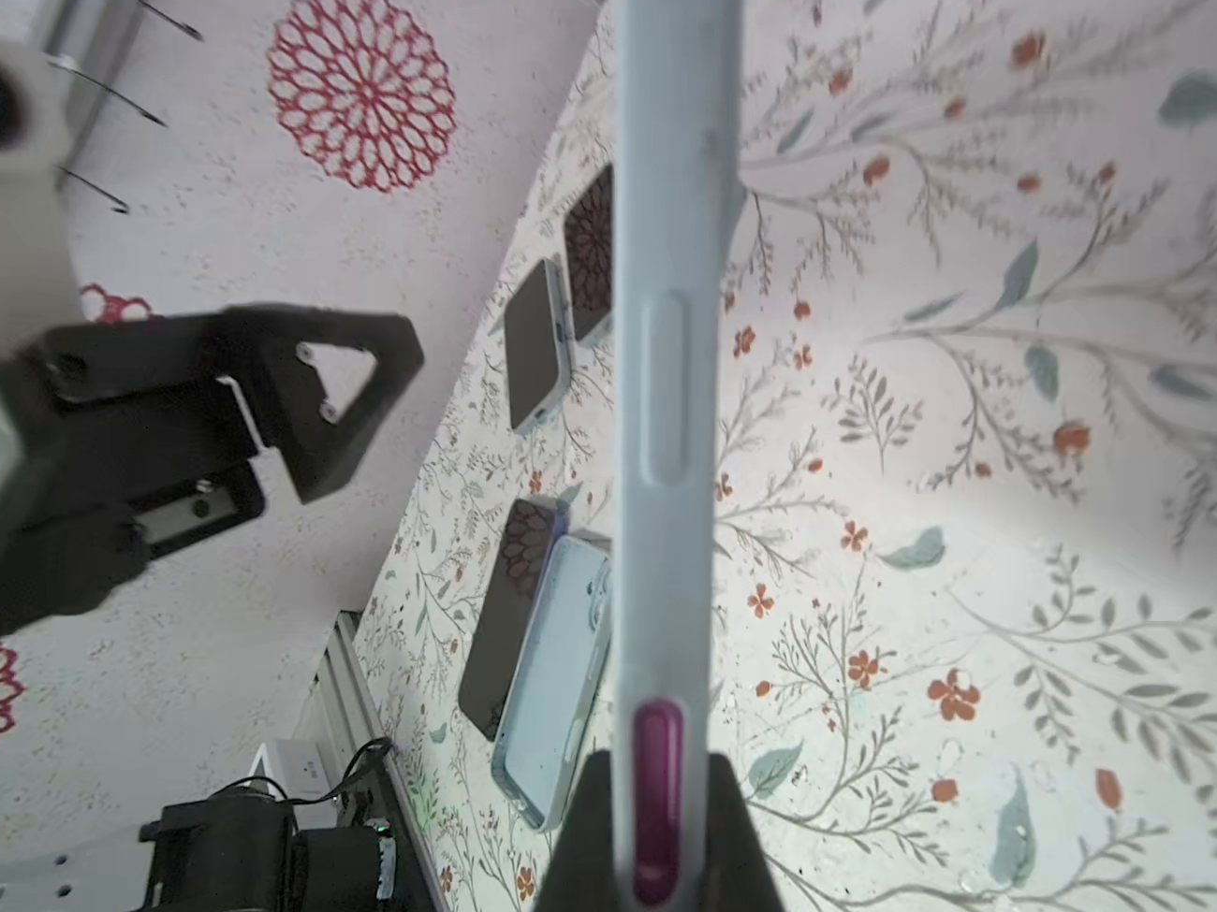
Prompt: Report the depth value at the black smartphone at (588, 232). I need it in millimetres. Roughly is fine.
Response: 514

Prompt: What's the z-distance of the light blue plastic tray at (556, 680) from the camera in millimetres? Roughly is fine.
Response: 391

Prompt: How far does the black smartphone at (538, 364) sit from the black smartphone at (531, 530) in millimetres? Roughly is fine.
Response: 134

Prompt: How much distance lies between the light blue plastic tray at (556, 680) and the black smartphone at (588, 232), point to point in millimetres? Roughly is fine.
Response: 322

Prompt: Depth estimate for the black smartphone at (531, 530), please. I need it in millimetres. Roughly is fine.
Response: 444

